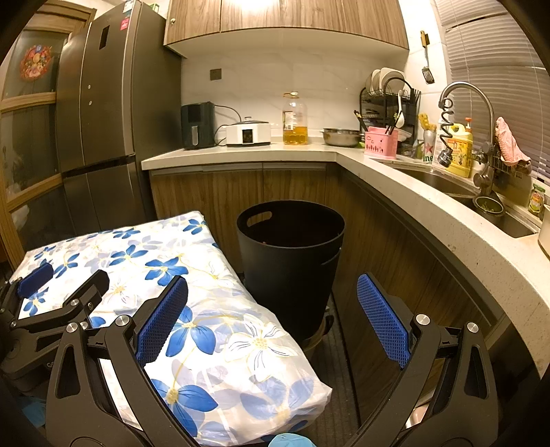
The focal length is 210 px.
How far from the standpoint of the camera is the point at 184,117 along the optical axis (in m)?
1.112

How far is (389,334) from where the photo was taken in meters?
0.072

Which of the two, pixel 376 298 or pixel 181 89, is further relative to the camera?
pixel 181 89

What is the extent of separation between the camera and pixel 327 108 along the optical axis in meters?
1.293

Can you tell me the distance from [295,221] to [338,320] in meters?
0.731

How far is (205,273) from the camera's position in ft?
1.265

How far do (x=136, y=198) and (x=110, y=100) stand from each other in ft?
1.755

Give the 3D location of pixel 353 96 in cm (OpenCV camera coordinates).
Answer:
(58.6, -88.2, 124.2)

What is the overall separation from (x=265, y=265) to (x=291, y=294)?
0.082 metres

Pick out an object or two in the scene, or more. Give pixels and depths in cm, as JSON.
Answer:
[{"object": "trash bin", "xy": [292, 261], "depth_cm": 33.5}, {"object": "cloth", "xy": [206, 309], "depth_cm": 29.3}]

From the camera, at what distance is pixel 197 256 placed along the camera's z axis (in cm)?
44.0

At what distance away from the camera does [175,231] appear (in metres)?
0.555

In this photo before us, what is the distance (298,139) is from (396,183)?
2.964 ft

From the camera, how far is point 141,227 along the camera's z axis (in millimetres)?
573

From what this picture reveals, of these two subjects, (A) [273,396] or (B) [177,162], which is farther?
(B) [177,162]

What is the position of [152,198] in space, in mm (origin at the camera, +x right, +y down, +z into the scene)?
(-669, -114, 1026)

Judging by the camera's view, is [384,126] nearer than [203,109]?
Yes

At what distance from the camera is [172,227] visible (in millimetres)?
582
